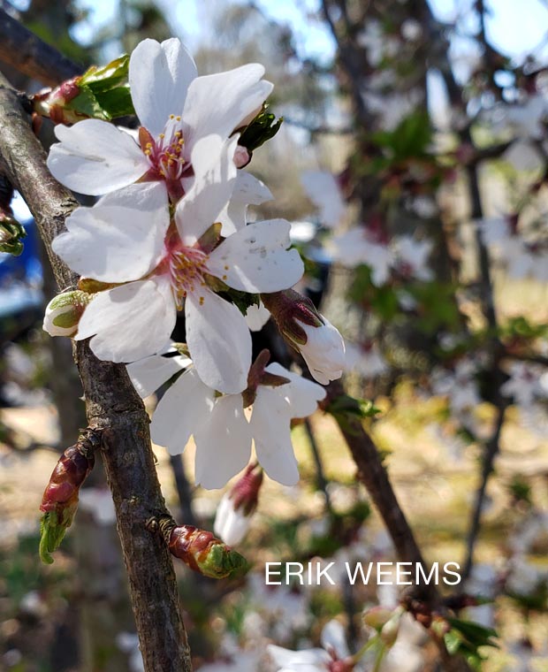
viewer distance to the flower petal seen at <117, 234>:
139mm
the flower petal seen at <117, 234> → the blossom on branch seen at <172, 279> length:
11mm
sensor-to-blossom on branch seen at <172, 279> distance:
147mm
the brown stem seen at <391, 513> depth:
209mm
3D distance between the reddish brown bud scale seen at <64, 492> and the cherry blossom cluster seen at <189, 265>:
36mm
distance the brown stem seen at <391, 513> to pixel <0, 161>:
103mm
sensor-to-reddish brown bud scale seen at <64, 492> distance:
139mm
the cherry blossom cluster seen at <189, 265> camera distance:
147mm
